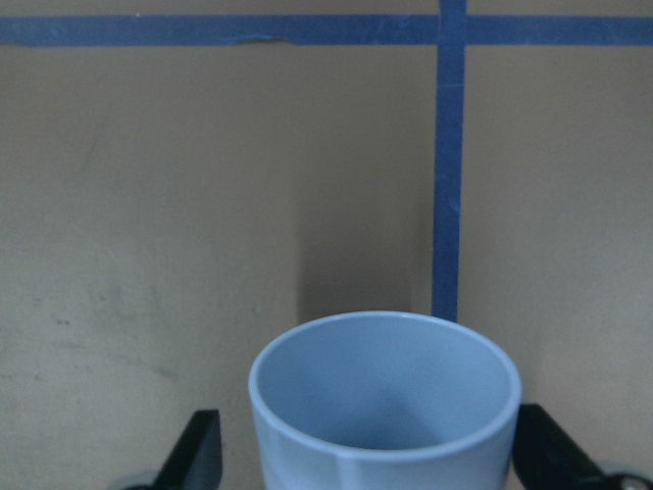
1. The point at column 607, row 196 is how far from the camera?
Relative to the camera, the point at column 607, row 196 sits at a depth of 0.176 meters.
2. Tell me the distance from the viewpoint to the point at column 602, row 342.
Measured from the camera, the point at column 602, row 342 is 0.187 meters away.
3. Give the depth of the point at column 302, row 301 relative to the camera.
The point at column 302, row 301 is at a depth of 0.179 meters.
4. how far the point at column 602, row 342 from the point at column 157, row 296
Between the point at column 602, row 342 and the point at column 157, row 296, the distance is 0.174 meters.
